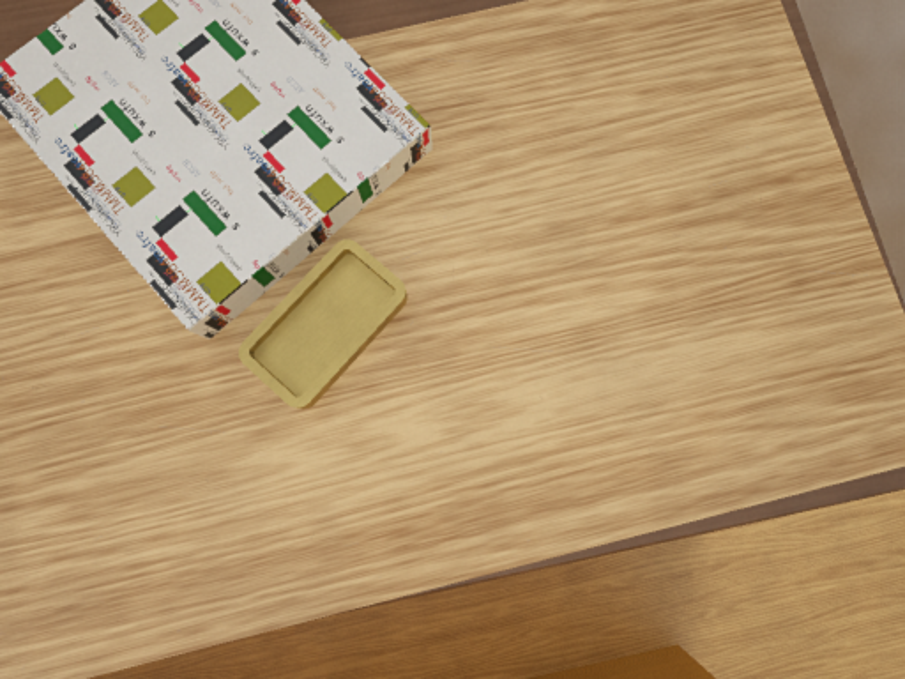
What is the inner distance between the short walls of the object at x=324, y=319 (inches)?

4

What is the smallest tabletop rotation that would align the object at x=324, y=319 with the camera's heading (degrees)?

41

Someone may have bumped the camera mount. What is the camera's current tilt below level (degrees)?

80

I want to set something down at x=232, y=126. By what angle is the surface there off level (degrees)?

0

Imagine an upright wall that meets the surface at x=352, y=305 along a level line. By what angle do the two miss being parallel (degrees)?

90

